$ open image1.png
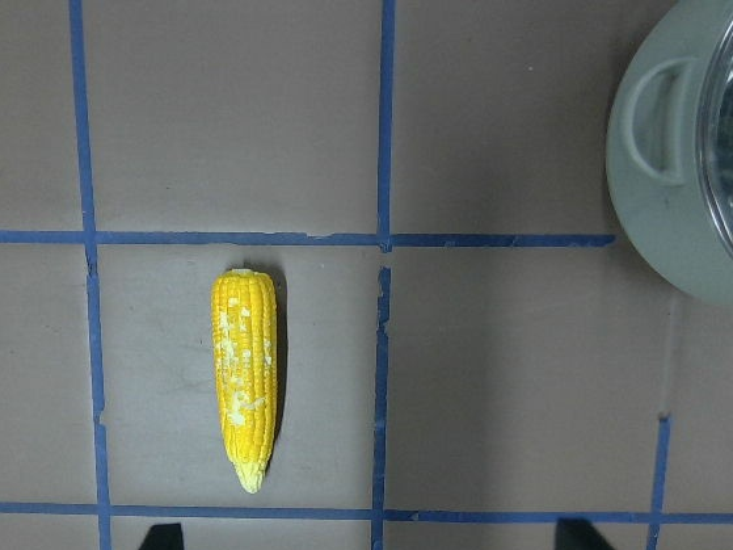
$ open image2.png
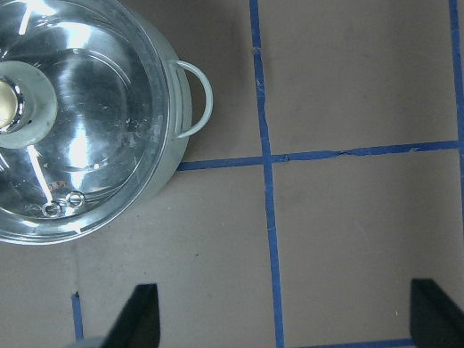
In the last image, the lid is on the left.
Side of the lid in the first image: right.
